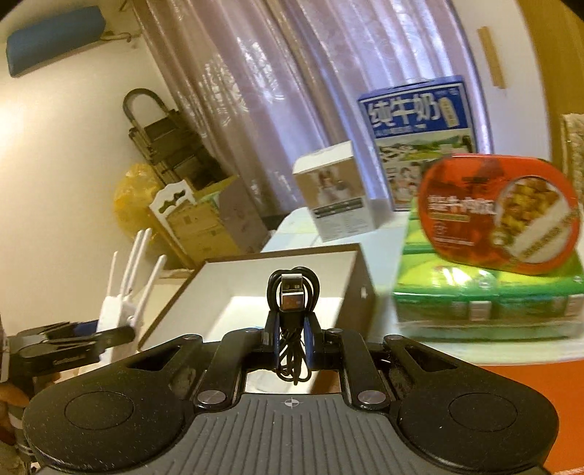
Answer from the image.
**Question:** What's the depth to the spot at pixel column 307, row 98?
1: 2.55 meters
2: 1.34 meters
**Answer:** 2

**Question:** Is it the case that the spot at pixel column 173, row 221 is closer to the camera than the spot at pixel column 277, row 195?
1: Yes
2: No
**Answer:** 1

**Question:** which is deeper the spot at pixel column 184, row 120 or the spot at pixel column 342, row 314
1: the spot at pixel column 184, row 120
2: the spot at pixel column 342, row 314
**Answer:** 1

**Question:** Give me the range from the camera to the spot at pixel column 162, row 234.
1: 1.44 meters
2: 3.06 meters
**Answer:** 1

**Question:** Guess how far the spot at pixel column 477, row 93 is from the lens.
1: 0.32 meters
2: 0.92 meters
3: 0.54 meters
**Answer:** 2

